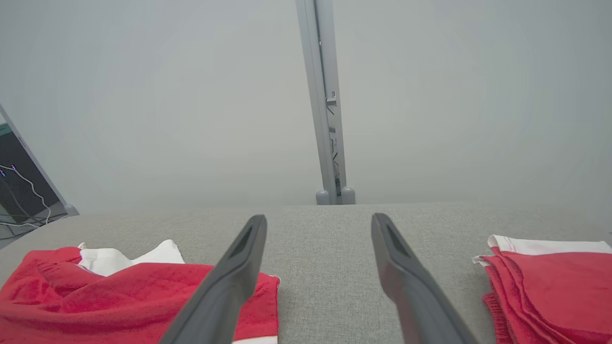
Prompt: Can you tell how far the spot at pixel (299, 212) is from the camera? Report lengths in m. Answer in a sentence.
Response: The spot at pixel (299, 212) sits 0.441 m from the camera.

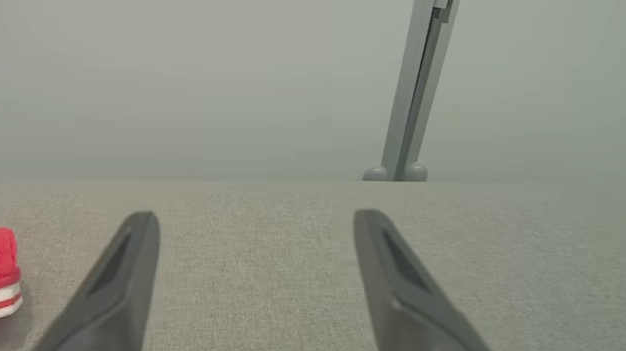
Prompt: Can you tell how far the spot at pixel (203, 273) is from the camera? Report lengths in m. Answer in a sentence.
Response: The spot at pixel (203, 273) sits 0.324 m from the camera.

